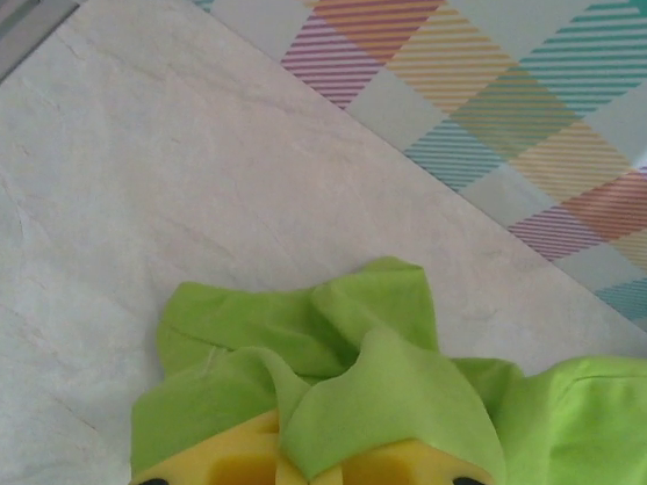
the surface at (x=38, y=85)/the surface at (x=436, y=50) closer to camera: the surface at (x=38, y=85)
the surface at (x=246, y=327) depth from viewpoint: 14.0 inches
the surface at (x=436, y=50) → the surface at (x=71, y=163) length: 13.3 inches
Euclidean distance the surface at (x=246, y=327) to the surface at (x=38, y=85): 10.3 inches
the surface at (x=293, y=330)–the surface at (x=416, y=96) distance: 11.0 inches
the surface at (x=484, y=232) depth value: 22.8 inches
